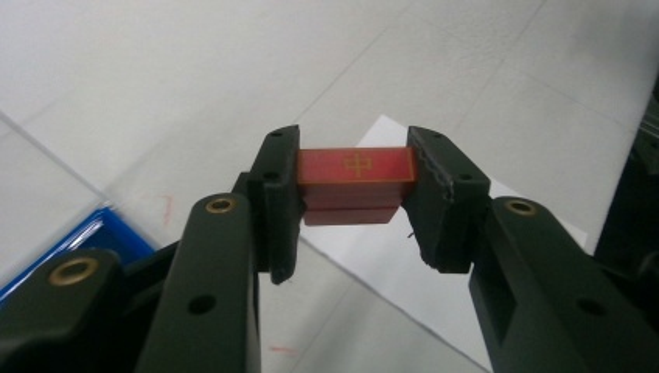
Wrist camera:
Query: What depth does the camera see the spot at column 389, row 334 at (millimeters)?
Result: 175 millimeters
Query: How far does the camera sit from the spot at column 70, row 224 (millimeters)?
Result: 191 millimeters
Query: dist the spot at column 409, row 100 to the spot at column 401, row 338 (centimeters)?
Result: 15.9 centimeters
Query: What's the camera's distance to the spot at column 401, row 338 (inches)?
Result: 6.9 inches
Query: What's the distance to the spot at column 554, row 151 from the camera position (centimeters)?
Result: 23.3 centimeters
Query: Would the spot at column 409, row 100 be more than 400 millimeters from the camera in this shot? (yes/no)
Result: no
